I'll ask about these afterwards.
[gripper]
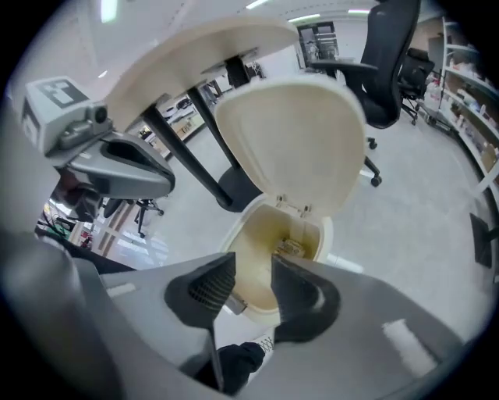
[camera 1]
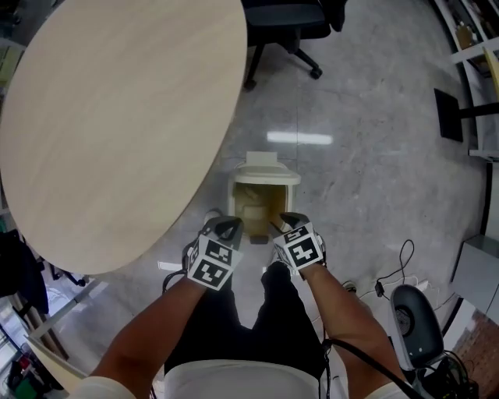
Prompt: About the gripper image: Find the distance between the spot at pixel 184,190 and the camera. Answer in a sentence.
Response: The z-distance from the camera to the spot at pixel 184,190 is 1.26 metres.

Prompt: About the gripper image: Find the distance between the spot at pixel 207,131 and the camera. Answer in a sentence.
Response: The camera sees the spot at pixel 207,131 at a depth of 2.03 metres.

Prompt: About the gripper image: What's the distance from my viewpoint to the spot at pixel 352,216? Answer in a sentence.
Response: The distance between the lens and the spot at pixel 352,216 is 0.49 metres.

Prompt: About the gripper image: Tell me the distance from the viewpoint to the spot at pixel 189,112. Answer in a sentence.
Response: The camera is separated from the spot at pixel 189,112 by 2.03 metres.

